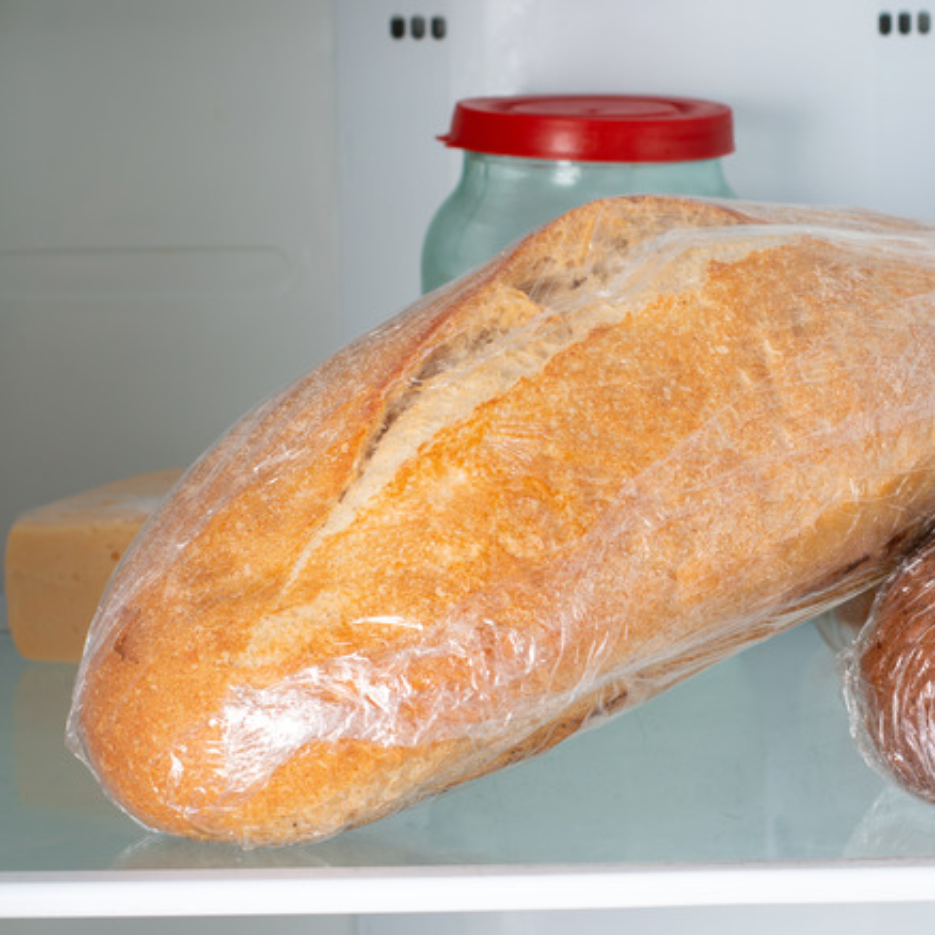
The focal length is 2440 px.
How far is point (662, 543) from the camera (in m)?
0.662
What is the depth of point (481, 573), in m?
0.641
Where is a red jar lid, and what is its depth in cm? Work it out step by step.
Position in the image: (594, 129)
Opposite edges: (449, 124), (731, 131)
Span in the image = √((731 - 449)² + (131 - 124)²) = 282 px
True span ≈ 9.1 cm
Depth = focal length × true span / span in the image = 2440 × 9.1 / 282 = 78.7 cm
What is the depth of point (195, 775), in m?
0.632
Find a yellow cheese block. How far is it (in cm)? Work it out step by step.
Position in the image: (71, 562)
Opposite edges: (16, 647), (152, 472)
Span in the image = √((152 - 16)² + (647 - 472)²) = 222 px
True span ≈ 7.3 cm
Depth = focal length × true span / span in the image = 2440 × 7.3 / 222 = 80.2 cm
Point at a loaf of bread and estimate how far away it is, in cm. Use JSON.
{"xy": [566, 496], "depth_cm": 65.3}
